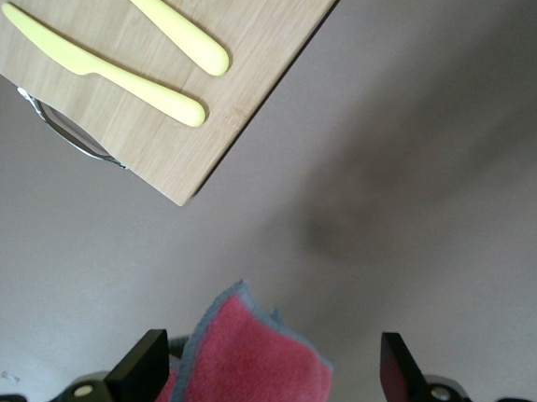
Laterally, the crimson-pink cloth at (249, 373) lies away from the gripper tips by 1.2 centimetres to the left.
